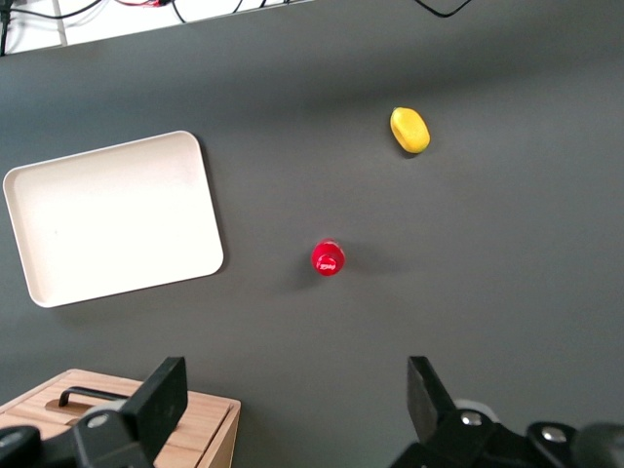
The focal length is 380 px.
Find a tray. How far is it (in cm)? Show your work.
Pixel: (112, 217)
Endpoints: (17, 242), (212, 199)
Size in the image = √((212 − 17)² + (242 − 199)²) = 200 px
Physical size ≈ 37.4 cm
Distance from the camera = focal length × physical size / size in the image = 380 × 37.4 / 200 = 71.1 cm
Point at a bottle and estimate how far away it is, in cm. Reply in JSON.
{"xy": [330, 257], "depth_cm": 52.1}
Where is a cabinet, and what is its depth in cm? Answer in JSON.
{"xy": [202, 422], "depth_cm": 61.3}
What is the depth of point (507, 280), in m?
0.690
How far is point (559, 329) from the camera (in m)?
0.693
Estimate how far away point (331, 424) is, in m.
0.706
